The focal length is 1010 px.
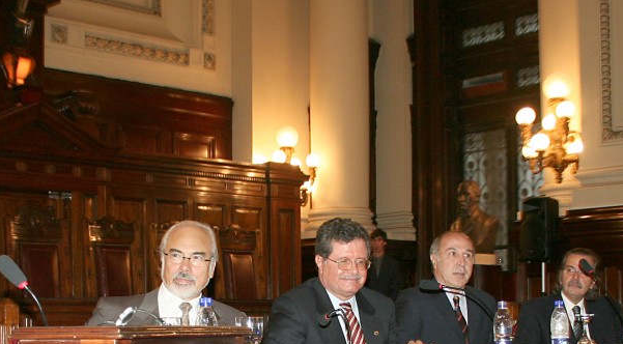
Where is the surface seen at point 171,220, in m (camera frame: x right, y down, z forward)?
(-1.28, 0.44, 9.26)

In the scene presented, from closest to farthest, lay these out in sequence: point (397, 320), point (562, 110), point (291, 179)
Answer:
point (397, 320)
point (562, 110)
point (291, 179)

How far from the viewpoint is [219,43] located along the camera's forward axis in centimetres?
1154

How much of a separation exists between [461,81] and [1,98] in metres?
4.98

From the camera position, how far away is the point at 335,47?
10938 mm

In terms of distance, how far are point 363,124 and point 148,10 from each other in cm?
262

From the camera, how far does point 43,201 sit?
8467mm

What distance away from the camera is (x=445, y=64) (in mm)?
11450

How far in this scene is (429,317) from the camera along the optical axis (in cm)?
440

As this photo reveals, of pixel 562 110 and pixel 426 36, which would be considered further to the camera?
pixel 426 36

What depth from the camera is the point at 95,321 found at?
375 centimetres

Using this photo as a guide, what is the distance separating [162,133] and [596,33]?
4951 millimetres

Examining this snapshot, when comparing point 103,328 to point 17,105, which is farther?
point 17,105

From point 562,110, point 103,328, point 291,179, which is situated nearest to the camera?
point 103,328

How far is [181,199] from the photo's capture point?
369 inches

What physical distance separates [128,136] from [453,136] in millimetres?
3607

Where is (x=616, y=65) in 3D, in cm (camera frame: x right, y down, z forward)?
(236, -82, 783)

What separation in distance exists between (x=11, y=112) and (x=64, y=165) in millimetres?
633

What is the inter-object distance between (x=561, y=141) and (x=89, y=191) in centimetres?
403

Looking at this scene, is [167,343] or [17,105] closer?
[167,343]

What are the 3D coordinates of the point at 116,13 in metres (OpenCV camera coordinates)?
(-2.05, -1.66, 10.81)

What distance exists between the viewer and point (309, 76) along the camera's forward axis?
1175 centimetres

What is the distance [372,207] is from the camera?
38.9 ft
